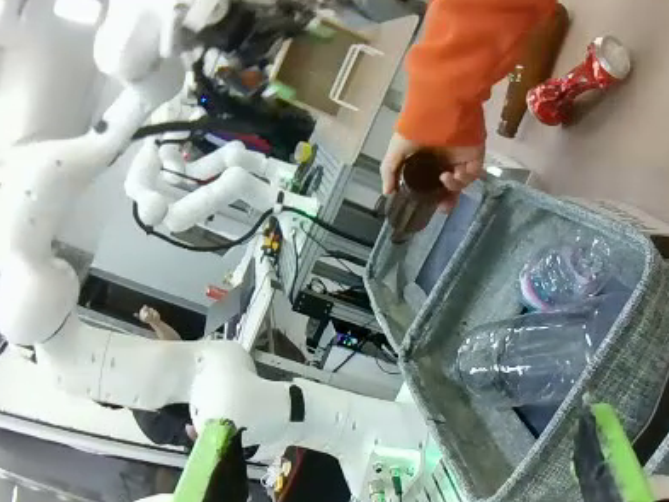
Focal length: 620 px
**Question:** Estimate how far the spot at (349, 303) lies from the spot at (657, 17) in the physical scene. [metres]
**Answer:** 1.962m

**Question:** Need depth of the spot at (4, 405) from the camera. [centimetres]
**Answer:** 381.2cm

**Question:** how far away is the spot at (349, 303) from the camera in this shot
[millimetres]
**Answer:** 2449mm

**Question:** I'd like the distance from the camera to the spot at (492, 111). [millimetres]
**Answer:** 892mm

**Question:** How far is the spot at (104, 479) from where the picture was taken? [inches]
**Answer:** 160.1in

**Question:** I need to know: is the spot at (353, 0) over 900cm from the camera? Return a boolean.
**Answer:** false

